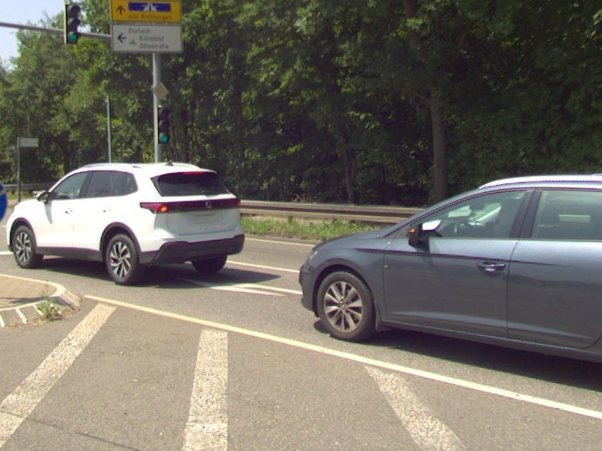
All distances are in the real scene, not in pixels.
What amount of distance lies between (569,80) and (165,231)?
43.5ft

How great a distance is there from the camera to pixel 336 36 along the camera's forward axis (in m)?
20.0

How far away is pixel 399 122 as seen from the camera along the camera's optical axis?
24490 millimetres

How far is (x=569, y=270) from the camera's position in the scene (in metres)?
5.27

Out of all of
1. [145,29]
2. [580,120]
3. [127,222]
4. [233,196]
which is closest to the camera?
[127,222]

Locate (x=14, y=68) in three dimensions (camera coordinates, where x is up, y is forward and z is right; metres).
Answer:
(9.58, 43.15, -18.02)

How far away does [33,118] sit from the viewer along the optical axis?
44.3 m

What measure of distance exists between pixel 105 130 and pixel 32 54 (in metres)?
11.7

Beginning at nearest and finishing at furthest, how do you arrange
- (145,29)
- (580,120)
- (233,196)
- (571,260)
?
1. (571,260)
2. (233,196)
3. (580,120)
4. (145,29)

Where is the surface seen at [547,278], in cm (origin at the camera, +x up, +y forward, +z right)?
(-35, 535, 168)

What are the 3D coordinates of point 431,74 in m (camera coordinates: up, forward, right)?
(3.52, 17.64, 3.05)

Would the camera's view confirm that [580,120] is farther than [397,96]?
No

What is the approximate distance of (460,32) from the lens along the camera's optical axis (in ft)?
70.3

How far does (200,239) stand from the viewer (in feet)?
31.5

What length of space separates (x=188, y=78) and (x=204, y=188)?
14638 millimetres

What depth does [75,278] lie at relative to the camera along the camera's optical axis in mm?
10281

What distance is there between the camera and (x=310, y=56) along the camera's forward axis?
860 inches

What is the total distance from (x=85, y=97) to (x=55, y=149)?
1114 centimetres

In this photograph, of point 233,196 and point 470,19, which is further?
point 470,19

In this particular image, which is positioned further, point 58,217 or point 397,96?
point 397,96

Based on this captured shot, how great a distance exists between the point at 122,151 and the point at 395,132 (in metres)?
15.3

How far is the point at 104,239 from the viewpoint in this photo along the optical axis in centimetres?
994

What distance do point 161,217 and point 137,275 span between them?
927mm
